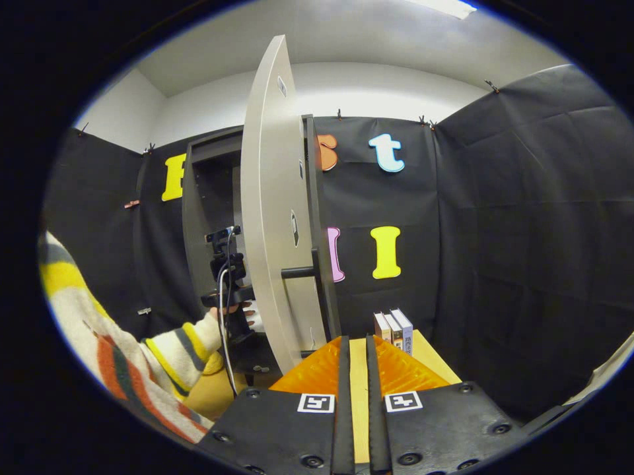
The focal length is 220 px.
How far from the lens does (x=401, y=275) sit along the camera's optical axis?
1.022 meters

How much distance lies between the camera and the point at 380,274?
1.024 metres

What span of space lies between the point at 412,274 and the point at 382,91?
1388 mm

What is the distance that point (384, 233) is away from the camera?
1.020m

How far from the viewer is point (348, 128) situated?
102.1cm

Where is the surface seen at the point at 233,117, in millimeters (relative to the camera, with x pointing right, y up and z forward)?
(-568, 847, 1065)

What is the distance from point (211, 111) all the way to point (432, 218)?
1630 millimetres

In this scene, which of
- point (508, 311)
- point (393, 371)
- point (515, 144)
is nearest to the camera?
point (393, 371)

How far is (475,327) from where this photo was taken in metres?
0.723

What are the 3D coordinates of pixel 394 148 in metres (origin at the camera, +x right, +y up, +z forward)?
(0.408, 0.569, 1.016)

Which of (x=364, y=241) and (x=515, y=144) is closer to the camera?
(x=515, y=144)

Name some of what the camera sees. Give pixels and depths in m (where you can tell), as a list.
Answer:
- yellow table (437, 363): 0.505 m
- striped sleeve (152, 354)
- cabinet door (273, 218)

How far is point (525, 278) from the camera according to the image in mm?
481

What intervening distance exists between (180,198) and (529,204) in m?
1.577

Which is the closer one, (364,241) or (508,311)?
(508,311)

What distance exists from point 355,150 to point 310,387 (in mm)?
1136

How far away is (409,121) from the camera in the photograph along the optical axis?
1031 millimetres

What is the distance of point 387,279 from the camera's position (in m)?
1.024
